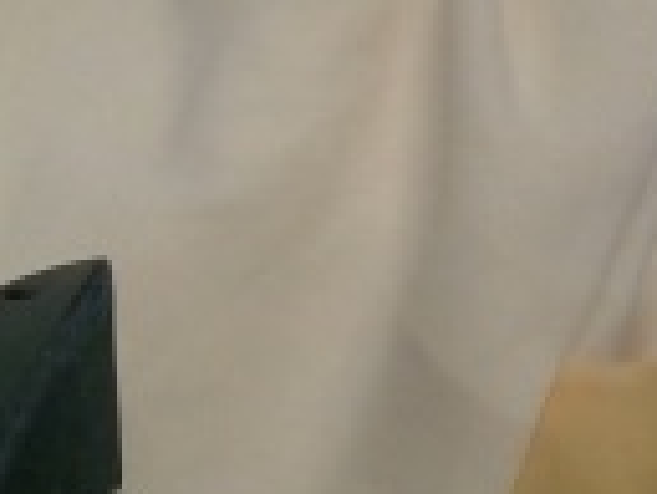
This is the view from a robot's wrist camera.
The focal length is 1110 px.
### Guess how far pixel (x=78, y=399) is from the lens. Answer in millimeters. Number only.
82

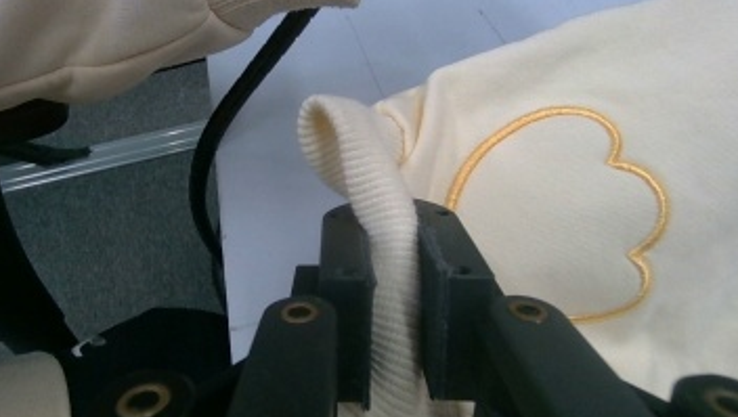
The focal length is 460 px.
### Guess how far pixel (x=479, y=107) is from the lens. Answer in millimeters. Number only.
164

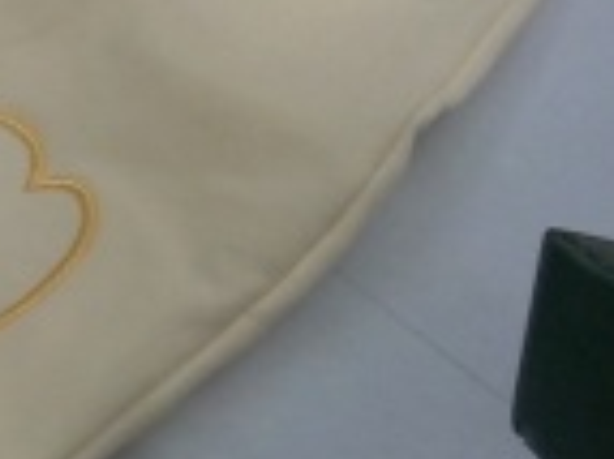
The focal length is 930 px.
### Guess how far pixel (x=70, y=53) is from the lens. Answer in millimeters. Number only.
187

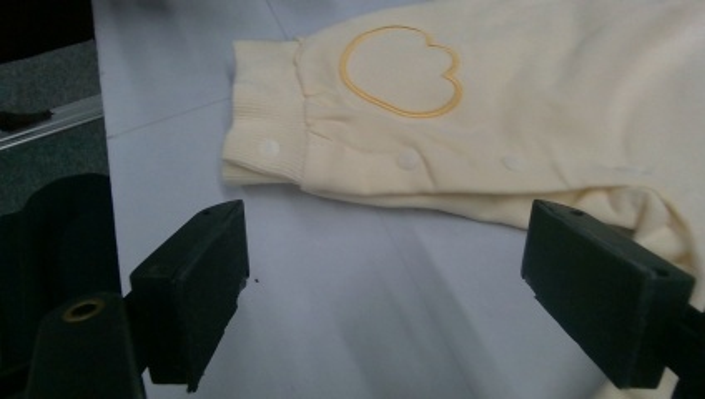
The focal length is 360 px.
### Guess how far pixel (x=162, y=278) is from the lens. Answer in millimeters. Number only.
64

